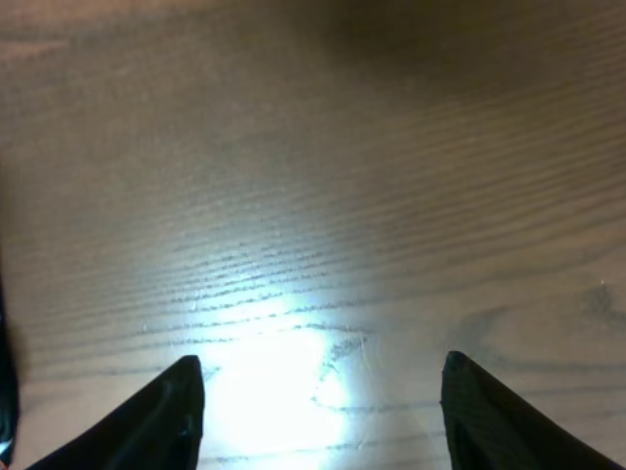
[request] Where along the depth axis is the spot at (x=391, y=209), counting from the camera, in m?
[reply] Roughly 0.218 m
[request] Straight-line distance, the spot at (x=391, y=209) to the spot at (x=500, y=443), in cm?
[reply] Roughly 16.1 cm
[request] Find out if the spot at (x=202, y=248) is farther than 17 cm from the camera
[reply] Yep
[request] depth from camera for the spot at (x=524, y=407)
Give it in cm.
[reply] Roughly 7.0 cm
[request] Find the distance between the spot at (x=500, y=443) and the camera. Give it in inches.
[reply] Roughly 2.5 in
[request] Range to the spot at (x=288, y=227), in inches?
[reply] Roughly 8.7 in
